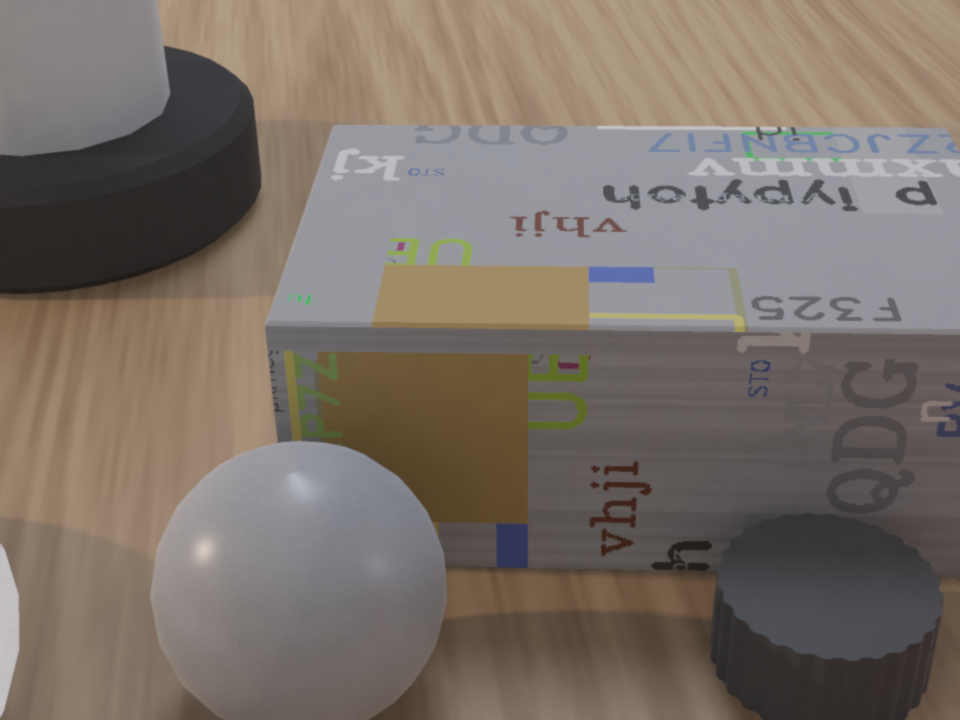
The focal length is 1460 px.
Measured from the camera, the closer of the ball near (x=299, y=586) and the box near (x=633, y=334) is the ball.
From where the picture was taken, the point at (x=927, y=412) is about 302 mm away.
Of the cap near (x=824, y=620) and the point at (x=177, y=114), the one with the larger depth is the point at (x=177, y=114).
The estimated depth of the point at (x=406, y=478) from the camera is 318 mm.
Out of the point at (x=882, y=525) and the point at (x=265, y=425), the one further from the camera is the point at (x=265, y=425).
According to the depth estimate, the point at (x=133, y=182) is 432 mm from the camera.
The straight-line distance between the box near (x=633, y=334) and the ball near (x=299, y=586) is 87 mm.
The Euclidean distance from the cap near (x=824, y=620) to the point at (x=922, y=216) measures 103 mm.
